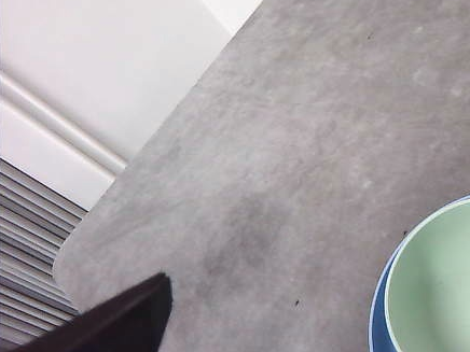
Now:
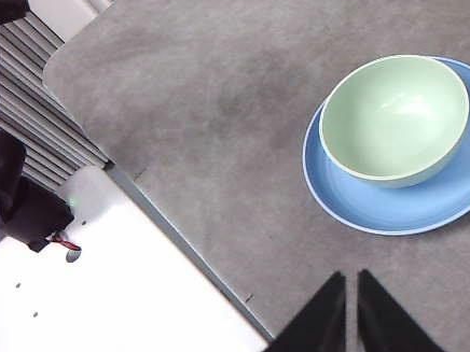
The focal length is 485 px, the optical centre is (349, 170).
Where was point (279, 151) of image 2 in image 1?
[265, 306]
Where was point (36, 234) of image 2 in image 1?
out of view
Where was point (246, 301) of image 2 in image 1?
out of view
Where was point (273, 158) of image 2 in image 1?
[259, 317]
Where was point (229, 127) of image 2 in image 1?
[215, 289]
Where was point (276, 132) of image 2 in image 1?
[260, 285]
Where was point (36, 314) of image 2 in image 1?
out of view
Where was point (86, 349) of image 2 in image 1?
out of view
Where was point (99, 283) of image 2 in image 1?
out of view
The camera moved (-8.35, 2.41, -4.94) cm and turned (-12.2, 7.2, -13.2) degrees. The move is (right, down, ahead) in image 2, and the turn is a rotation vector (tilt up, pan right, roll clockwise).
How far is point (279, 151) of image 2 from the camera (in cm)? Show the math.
In image 1: (265, 306)
Lens distortion: small
With the camera's turn undone = (265, 306) rotated by (12.2, -7.2, 13.2) degrees = (187, 173)
Parallax in x = 187 − 279 = -92 px
Pixels from centre = 187 − 349 = -162 px
Depth = (focal length × move right − pixels from centre × move ahead) / parallax = (485 × (-8.35) − (-162) × (-4.94)) / (-92) = (-4049.75 − 800.28) / (-92) = -4850.03 / (-92) = 52.7 cm
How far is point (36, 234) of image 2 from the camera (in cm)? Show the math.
In image 1: out of view, so can't triangulate
Estimated depth ≈ 52.8 cm
